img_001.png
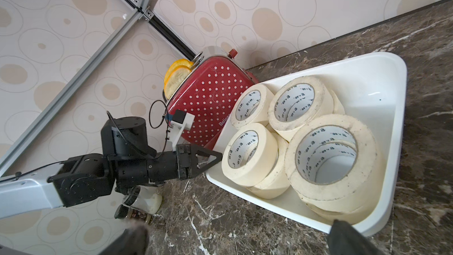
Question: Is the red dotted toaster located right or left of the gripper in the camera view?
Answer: Left

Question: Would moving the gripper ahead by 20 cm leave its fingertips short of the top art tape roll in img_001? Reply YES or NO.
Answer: YES

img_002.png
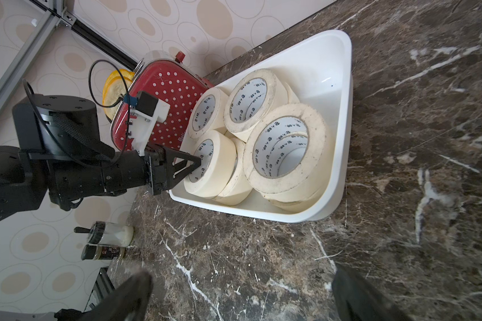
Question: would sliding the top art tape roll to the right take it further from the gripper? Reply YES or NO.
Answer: YES

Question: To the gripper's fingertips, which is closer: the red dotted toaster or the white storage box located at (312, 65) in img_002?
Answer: The white storage box

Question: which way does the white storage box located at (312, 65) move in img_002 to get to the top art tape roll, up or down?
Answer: Down

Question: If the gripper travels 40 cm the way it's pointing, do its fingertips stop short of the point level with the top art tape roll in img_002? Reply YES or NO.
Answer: NO

